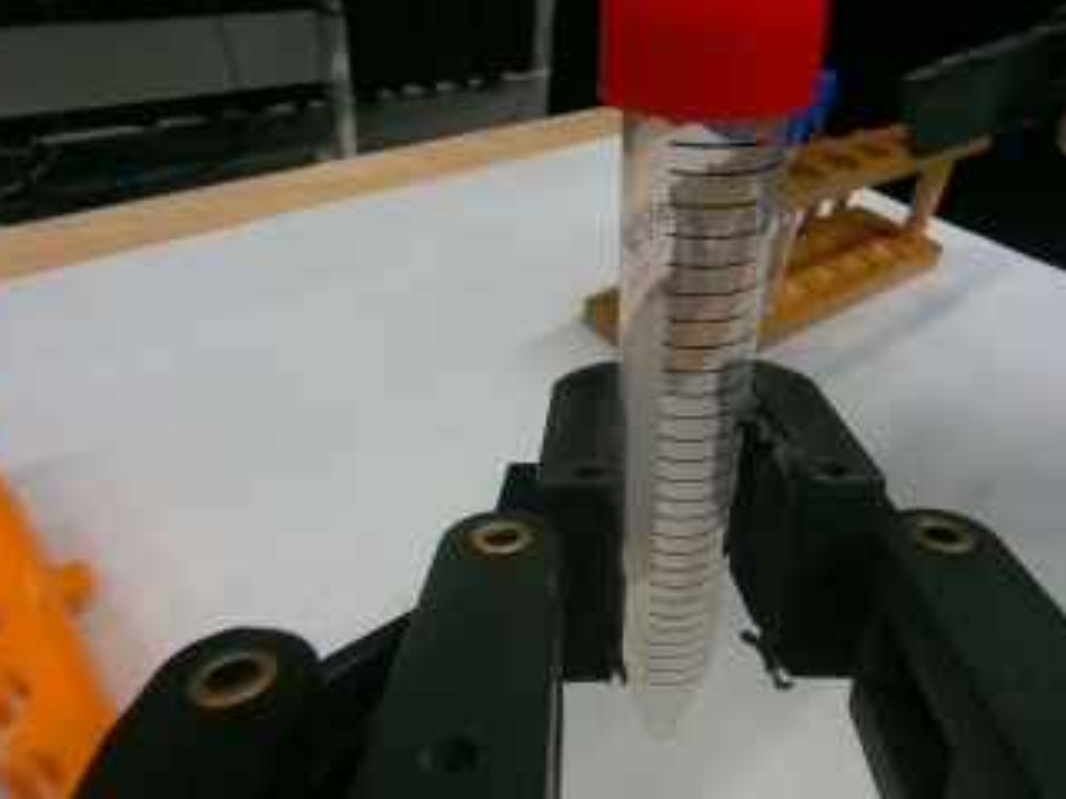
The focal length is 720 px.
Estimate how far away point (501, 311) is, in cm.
36.2
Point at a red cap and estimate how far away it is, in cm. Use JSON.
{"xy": [704, 58], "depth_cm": 6.1}
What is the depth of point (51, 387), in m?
0.281
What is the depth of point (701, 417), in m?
0.082
